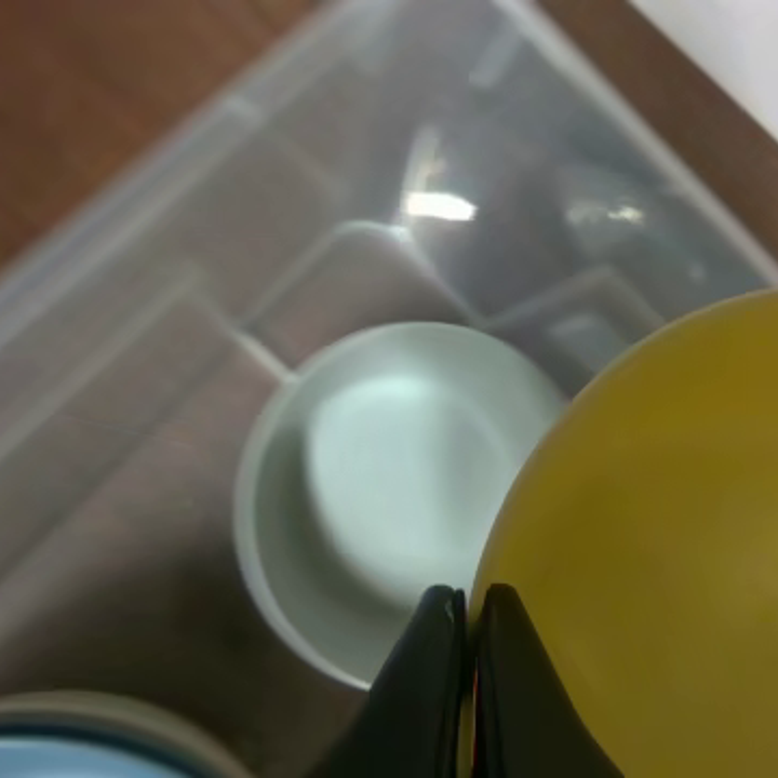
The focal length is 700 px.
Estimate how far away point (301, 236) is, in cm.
28.3
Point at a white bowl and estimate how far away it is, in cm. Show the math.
Position in the image: (409, 420)
Endpoints: (290, 645), (455, 326)
Apparent size = √((455 - 290)² + (645 - 326)²) = 359 px
True size ≈ 13.7 cm
Depth = focal length · true size / apparent size = 700 · 13.7 / 359 = 26.7 cm
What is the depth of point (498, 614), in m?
0.084
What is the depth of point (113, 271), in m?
0.149
